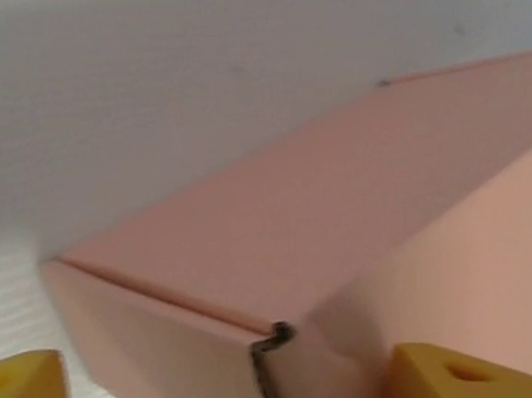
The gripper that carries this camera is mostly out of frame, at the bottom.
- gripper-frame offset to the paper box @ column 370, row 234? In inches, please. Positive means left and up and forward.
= [-0.9, 0.8, 0.5]
